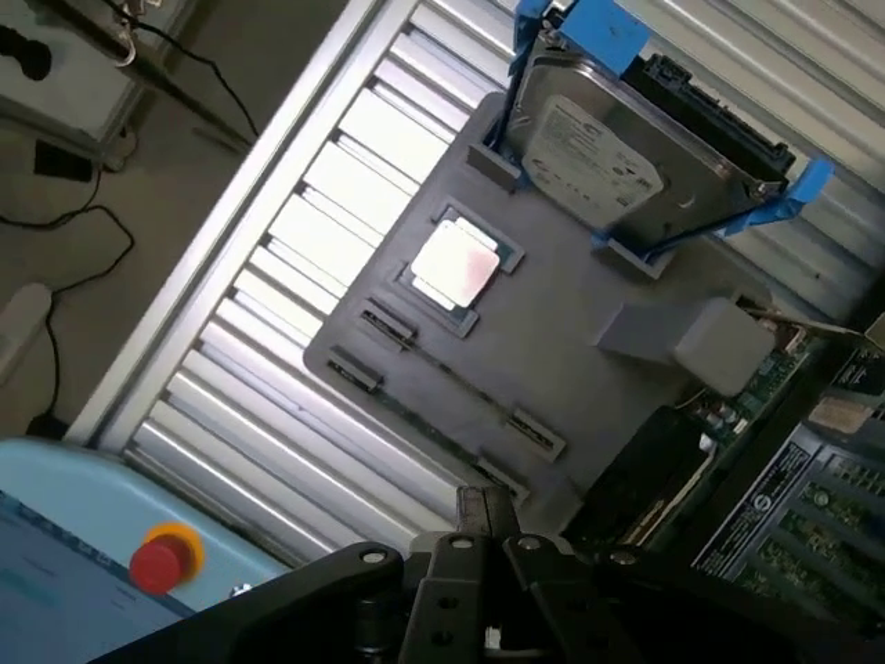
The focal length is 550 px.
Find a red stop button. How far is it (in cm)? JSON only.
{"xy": [163, 560], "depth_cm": 29.4}
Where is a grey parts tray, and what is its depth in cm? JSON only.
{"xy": [462, 335], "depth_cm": 32.6}
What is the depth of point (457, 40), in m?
0.338
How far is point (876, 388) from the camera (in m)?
0.289
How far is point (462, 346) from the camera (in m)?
0.336
